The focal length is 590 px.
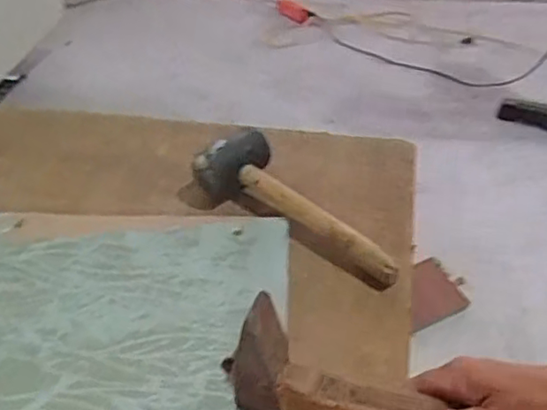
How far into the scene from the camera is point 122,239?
0.607 meters

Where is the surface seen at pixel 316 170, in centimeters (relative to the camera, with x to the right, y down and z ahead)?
(5.1, -4.1, 70.1)

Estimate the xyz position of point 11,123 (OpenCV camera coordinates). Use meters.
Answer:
(-0.336, -0.105, 0.775)

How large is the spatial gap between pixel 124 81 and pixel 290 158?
126.8cm

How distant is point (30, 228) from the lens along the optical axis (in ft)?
2.011

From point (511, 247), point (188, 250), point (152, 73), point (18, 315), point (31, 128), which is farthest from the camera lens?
point (152, 73)

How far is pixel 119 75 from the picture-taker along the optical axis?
6.047 feet

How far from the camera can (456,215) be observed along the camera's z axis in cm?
140.4

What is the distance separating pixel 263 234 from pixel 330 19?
1684 millimetres

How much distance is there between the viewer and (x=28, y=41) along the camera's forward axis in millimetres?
1711

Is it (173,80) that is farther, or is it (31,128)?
(173,80)

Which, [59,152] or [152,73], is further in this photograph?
[152,73]

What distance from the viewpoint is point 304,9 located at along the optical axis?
2.179 meters

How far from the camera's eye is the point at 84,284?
1.848 feet

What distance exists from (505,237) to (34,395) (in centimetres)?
111.0

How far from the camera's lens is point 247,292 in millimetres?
556

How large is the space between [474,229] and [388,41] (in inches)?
35.07

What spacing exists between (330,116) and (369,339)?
3.847 feet

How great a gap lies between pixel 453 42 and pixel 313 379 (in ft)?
6.051

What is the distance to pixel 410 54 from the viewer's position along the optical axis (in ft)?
6.348

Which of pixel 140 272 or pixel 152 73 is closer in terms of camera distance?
pixel 140 272

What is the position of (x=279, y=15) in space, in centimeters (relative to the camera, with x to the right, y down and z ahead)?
(2.3, -68.5, 214.6)

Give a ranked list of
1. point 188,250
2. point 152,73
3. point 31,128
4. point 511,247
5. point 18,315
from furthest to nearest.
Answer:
point 152,73
point 511,247
point 31,128
point 188,250
point 18,315
